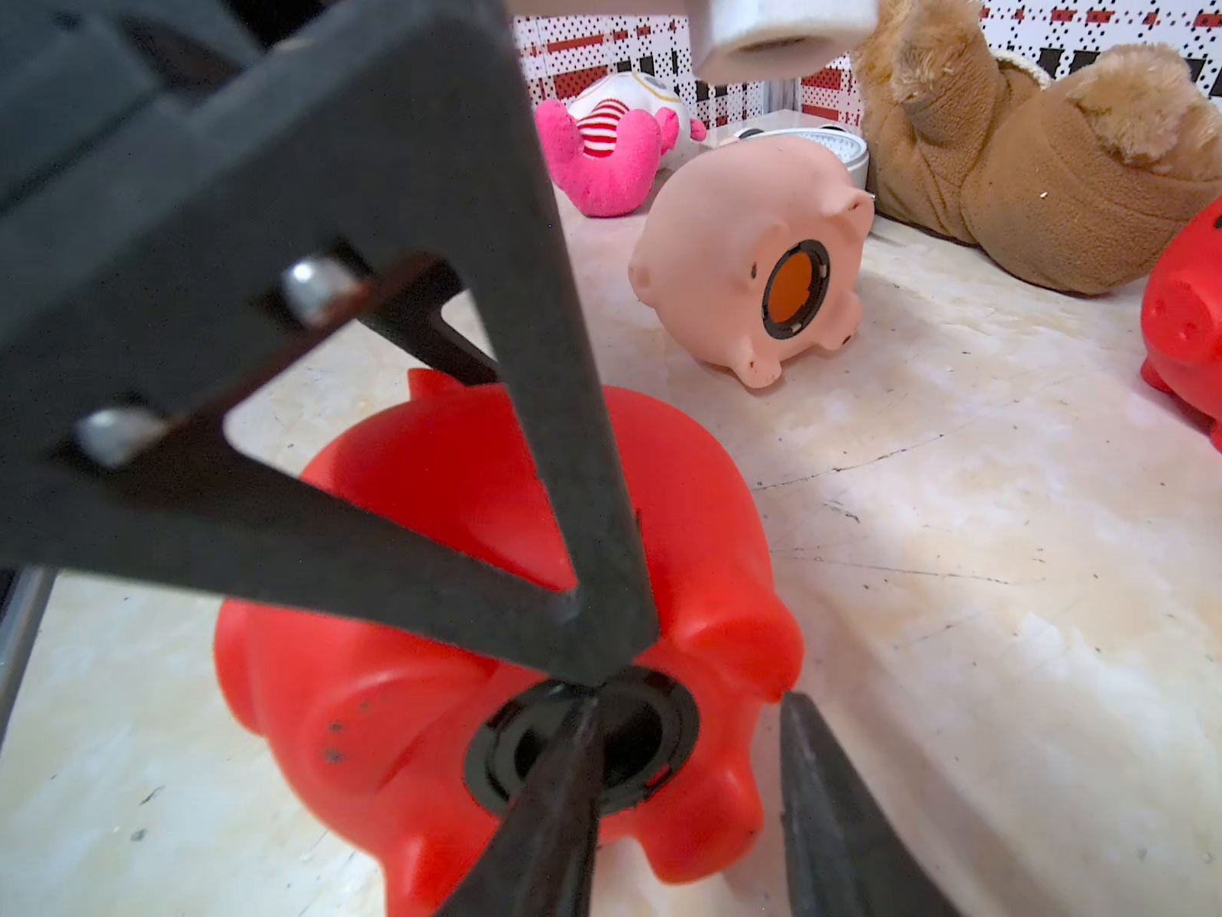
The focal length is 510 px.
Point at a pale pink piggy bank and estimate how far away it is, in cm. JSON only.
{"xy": [748, 253], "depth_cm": 21.0}
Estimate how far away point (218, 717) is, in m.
0.171
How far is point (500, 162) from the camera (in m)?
0.045
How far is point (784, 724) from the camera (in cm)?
9.4
